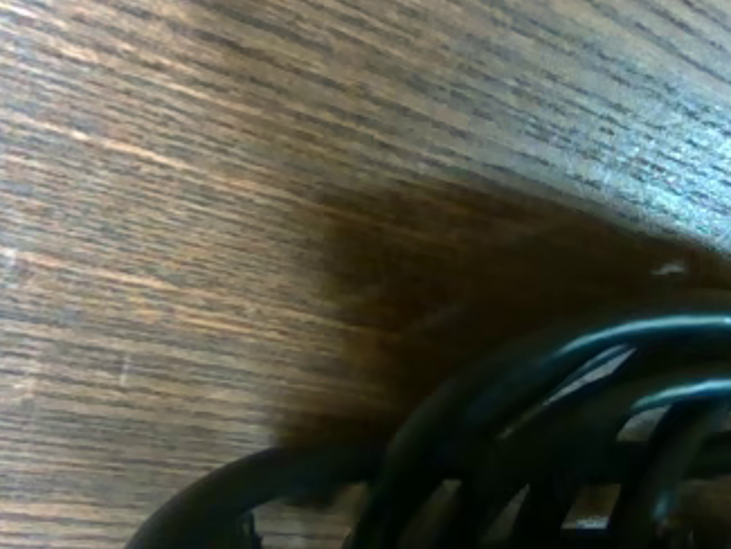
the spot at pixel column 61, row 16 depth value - 8 cm
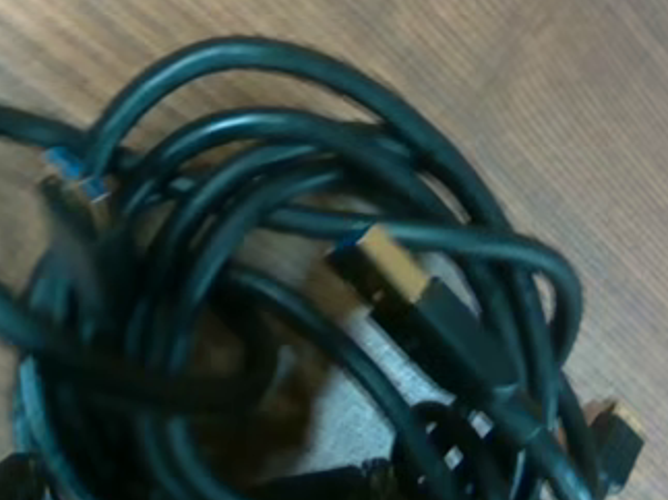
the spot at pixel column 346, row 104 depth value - 15 cm
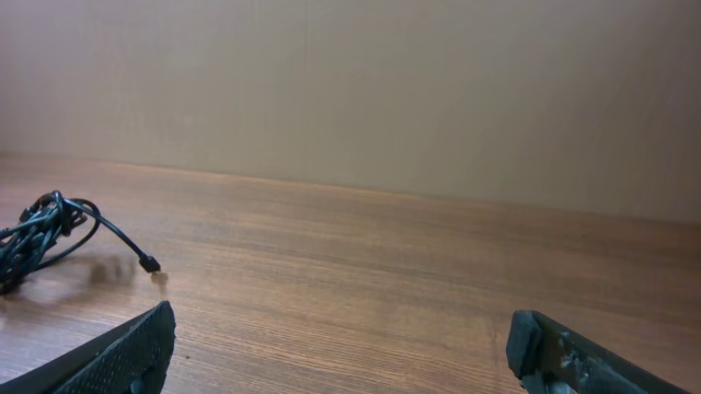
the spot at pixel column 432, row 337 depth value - 33 cm
